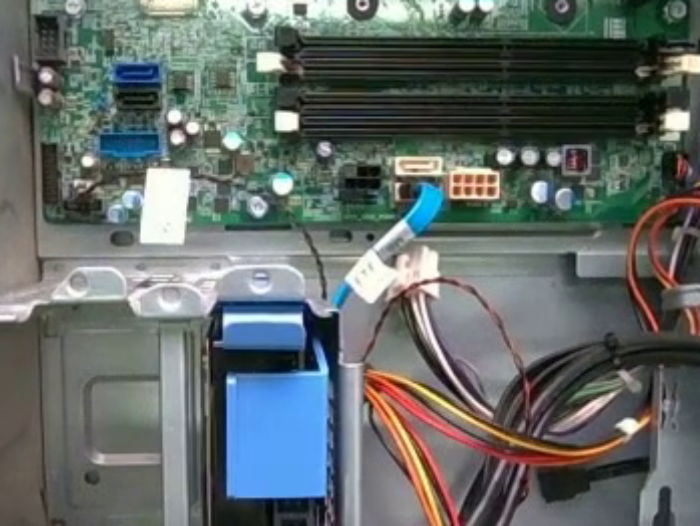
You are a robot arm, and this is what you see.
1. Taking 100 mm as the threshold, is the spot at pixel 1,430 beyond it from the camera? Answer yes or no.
yes
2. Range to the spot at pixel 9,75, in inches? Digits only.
10.3
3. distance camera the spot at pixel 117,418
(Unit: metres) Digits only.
0.309
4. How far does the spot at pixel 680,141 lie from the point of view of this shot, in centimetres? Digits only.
32.2
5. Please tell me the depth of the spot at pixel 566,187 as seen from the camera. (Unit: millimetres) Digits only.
315
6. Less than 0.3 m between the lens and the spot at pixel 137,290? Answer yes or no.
yes
